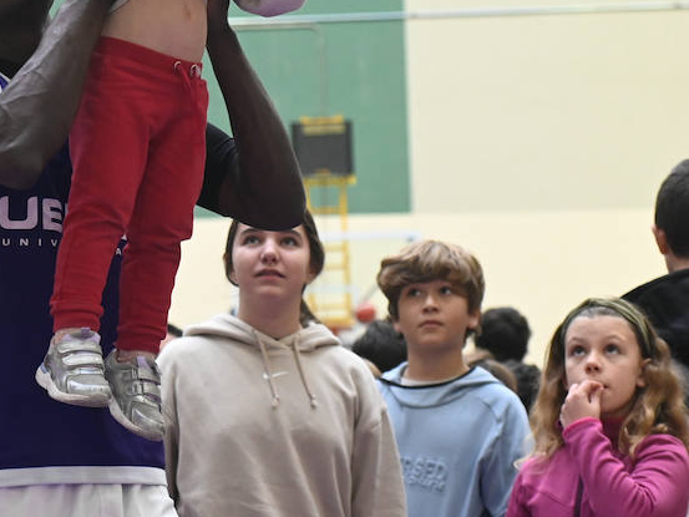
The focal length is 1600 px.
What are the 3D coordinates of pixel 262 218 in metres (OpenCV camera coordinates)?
(-0.14, -0.07, 2.80)

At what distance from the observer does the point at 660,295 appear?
4106 millimetres

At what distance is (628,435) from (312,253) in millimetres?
859

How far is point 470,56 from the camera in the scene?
33.8ft

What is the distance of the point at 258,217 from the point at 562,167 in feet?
24.6

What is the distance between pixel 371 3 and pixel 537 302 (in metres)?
2.21

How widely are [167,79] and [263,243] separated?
1.47 m

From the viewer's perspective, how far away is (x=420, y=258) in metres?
4.37

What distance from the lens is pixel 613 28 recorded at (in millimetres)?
10357

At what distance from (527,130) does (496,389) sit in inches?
233

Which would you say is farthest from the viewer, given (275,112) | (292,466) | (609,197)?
(609,197)

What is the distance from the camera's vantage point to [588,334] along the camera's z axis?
3.83 m

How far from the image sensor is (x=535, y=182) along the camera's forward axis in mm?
10093

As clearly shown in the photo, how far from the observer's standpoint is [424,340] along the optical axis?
4407mm

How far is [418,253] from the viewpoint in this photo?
4393 mm

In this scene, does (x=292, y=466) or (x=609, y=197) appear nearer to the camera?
(x=292, y=466)

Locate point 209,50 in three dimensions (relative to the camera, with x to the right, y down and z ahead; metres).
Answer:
(-0.22, -0.34, 2.59)

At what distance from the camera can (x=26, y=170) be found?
7.36 ft

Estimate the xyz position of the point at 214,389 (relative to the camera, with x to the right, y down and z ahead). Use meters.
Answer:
(-0.31, 0.31, 3.83)

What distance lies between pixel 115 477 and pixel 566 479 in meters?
1.63

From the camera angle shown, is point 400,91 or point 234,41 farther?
point 400,91

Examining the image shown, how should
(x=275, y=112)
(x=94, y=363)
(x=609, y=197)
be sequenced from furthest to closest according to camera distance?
(x=609, y=197)
(x=275, y=112)
(x=94, y=363)

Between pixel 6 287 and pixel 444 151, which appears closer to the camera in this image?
pixel 6 287
